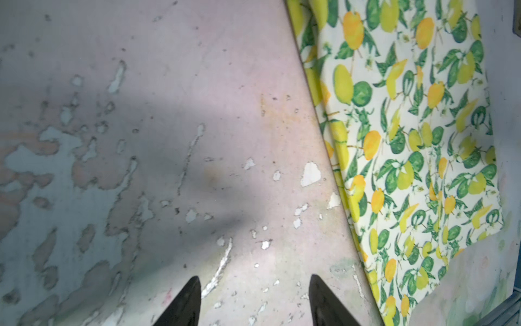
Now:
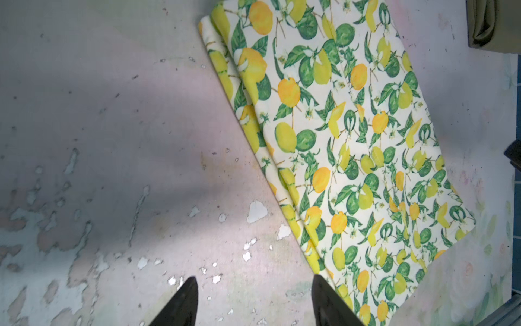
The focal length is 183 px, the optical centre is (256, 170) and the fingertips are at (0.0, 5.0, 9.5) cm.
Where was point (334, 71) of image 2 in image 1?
[401, 20]
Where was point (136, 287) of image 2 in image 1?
[182, 244]
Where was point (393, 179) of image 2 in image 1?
[436, 164]
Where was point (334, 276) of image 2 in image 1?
[367, 259]
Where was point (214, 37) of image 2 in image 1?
out of view
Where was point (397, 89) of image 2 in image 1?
[461, 58]
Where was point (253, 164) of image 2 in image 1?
[312, 119]
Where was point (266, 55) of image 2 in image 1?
out of view
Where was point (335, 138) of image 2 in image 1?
[391, 100]
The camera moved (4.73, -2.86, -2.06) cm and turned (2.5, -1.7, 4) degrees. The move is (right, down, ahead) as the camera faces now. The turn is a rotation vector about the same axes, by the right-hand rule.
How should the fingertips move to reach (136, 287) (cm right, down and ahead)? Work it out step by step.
Same point in image 1: (182, 244)
Lens distortion: small
Without the rotation = (182, 244) rotated by (-2.5, 1.7, -4) degrees = (193, 257)
Parallax in x = 193 - 136 = 57 px
Pixels from centre = 193 - 256 = -63 px
Depth = (focal length * move right - pixels from centre * move ahead) / parallax = (183 * 4.73 - (-63) * (-2.06)) / 57 = (865.59 - 129.78) / 57 = 735.81 / 57 = 12.9 cm
Right of the camera: about -8.5 cm
Down from the camera: about 7.7 cm
From the fingertips = (right, down, depth) - fingertips = (-8.5, 7.7, 12.9) - (0.0, 5.0, 9.5) = (-8.5, 2.7, 3.4) cm
Between the fingers? no
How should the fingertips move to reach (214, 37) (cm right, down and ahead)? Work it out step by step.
Same point in image 1: out of view, so can't triangulate
Depth by eye: about 13.7 cm
Right of the camera: about -3.1 cm
Down from the camera: about -9.4 cm
From the fingertips = (right, down, depth) - fingertips = (-3.1, -9.4, 13.7) - (0.0, 5.0, 9.5) = (-3.1, -14.4, 4.2) cm
Between the fingers? no
